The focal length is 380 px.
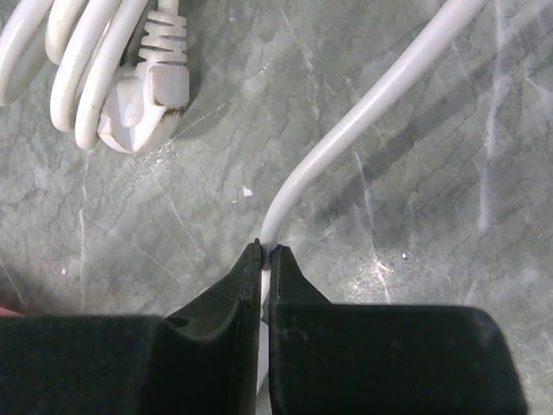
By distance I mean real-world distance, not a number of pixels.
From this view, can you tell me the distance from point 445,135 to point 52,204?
204 millimetres

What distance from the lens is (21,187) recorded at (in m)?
0.214

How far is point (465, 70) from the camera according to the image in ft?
0.422

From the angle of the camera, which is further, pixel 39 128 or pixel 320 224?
pixel 39 128

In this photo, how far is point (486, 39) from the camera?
4.87 inches

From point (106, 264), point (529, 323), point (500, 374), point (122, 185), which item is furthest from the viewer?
point (106, 264)

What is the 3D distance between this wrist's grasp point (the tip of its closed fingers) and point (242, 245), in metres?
0.035

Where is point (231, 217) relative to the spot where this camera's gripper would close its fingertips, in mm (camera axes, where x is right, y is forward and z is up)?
(-19, 28, 13)

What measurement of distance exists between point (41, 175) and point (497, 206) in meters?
0.223

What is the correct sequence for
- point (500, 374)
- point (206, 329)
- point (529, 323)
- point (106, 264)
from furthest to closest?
point (106, 264) > point (529, 323) > point (206, 329) > point (500, 374)

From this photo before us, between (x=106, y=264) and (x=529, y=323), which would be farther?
(x=106, y=264)

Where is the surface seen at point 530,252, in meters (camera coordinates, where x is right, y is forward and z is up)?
(0.098, 0.141, -0.017)

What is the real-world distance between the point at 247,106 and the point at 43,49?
7.9 centimetres

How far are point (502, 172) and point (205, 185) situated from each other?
12.4cm

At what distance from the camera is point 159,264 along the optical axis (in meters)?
0.201

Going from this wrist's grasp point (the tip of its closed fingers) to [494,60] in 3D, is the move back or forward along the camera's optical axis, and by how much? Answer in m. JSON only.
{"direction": "back", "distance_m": 0.024}

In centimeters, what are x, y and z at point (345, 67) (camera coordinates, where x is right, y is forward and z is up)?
(2.6, 14.1, 5.3)

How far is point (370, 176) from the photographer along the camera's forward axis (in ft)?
0.496

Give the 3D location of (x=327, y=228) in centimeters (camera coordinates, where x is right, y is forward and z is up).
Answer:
(2.2, 16.4, -0.9)

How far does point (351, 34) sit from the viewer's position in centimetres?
13.6

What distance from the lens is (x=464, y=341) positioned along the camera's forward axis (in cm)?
3.2

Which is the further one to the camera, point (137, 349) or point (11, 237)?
point (11, 237)

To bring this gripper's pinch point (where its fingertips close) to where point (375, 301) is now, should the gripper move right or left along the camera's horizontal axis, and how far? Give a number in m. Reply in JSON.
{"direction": "right", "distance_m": 0.047}

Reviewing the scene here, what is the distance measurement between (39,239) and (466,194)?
0.229m

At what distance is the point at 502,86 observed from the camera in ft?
0.416

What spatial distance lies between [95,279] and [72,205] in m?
0.046

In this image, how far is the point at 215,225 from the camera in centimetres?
18.2
